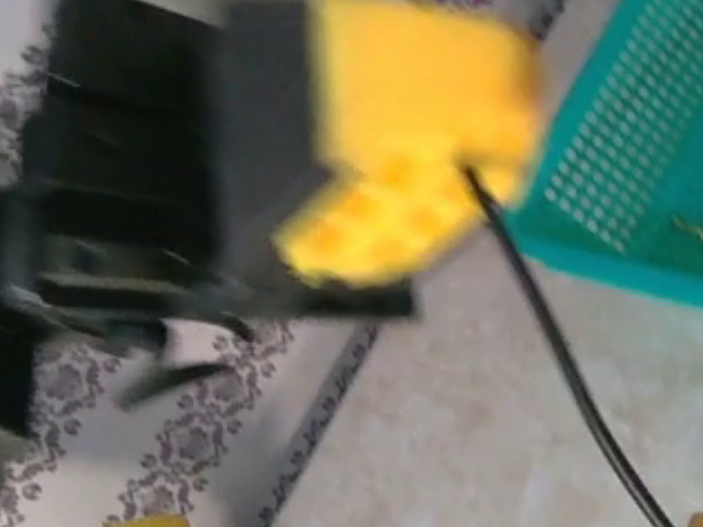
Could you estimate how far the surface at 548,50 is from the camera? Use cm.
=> 84.4 centimetres.
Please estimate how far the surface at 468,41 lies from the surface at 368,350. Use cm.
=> 75.5 centimetres.
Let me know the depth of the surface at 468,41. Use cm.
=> 15.1 centimetres.
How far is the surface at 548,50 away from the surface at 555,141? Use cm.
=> 28.8 centimetres.
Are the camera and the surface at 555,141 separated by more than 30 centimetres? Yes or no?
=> Yes.
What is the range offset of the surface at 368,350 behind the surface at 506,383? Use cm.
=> 23.4 centimetres.
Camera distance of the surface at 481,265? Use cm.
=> 75.5 centimetres.
